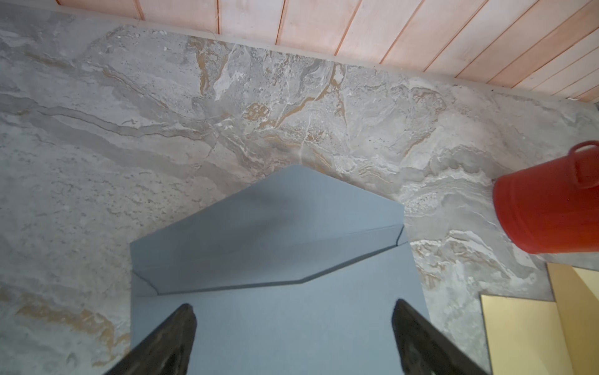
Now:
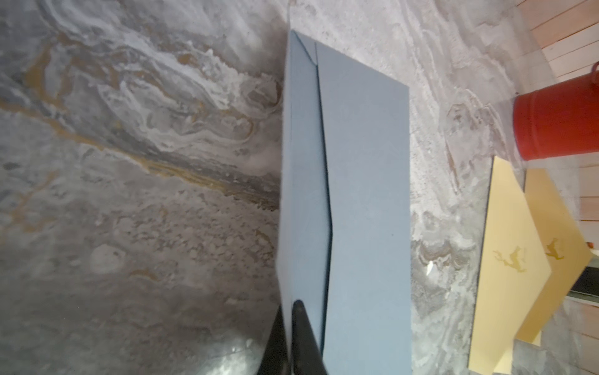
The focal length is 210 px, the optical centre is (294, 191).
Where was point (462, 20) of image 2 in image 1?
[378, 171]
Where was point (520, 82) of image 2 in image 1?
[493, 160]
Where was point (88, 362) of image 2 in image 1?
out of view
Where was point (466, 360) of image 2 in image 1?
out of view
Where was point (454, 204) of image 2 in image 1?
out of view
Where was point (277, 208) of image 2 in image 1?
out of view
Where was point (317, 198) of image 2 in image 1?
out of view
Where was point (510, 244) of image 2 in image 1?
out of view
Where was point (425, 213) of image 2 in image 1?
out of view
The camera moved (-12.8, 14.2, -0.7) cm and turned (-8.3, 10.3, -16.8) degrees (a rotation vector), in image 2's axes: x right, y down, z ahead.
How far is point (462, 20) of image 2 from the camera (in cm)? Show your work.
Same point in image 1: (378, 171)
Lens distortion: small, but non-square pixels can throw off triangulation
Depth by eye ≈ 22.5 cm
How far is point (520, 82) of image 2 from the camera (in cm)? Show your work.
Same point in image 1: (493, 160)
Lens distortion: small, but non-square pixels can throw off triangulation
Depth by eye ≈ 30.8 cm
